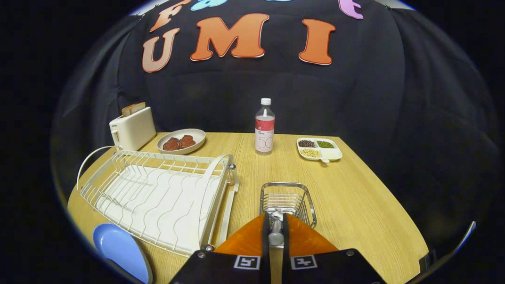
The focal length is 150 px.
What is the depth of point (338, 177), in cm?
38.6
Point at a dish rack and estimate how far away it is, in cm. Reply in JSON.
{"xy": [156, 191], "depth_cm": 28.1}
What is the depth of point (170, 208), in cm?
24.6
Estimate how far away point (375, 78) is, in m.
0.56
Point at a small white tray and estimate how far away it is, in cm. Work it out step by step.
Pixel: (329, 154)
Opposite edges: (297, 148), (341, 151)
Apparent size = √((341 − 297)² + (151 − 148)²) = 44 px
Real size ≈ 15.1 cm
Depth = focal length × real size / apparent size = 150 × 15.1 / 44 = 51.5 cm
